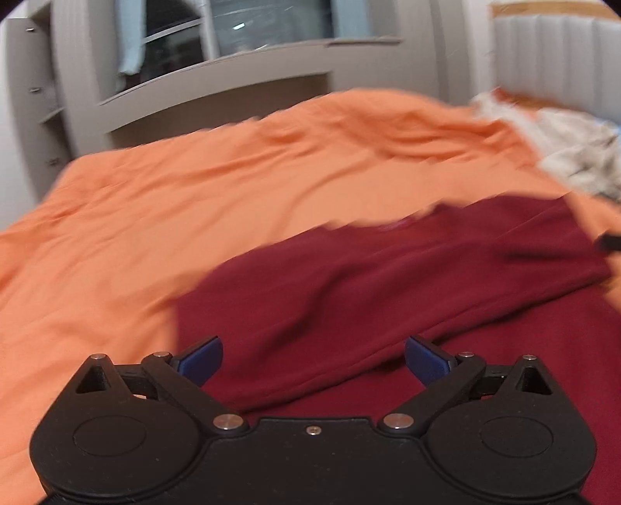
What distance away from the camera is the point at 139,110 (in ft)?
4.114

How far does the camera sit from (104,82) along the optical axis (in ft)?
3.783

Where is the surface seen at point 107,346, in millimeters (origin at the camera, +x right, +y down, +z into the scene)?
(-229, 87, 251)

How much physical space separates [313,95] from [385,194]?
142.0cm

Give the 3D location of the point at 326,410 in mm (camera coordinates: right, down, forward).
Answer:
(8, 96, 179)

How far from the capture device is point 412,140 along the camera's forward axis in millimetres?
646

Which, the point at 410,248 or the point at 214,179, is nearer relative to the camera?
the point at 410,248

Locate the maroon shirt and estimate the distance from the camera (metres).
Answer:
(388, 287), 0.254 metres

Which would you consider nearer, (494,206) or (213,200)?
(494,206)

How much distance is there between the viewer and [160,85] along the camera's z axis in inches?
47.44

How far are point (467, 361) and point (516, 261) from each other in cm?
25.1

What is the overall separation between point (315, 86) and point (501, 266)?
5.381 ft

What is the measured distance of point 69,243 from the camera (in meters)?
0.511

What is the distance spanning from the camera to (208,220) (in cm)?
46.2

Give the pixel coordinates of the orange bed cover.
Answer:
[193, 186]

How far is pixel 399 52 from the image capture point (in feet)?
4.329

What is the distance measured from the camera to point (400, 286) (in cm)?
25.4

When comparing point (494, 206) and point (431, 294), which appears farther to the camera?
point (494, 206)

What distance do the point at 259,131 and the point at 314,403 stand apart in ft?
2.318
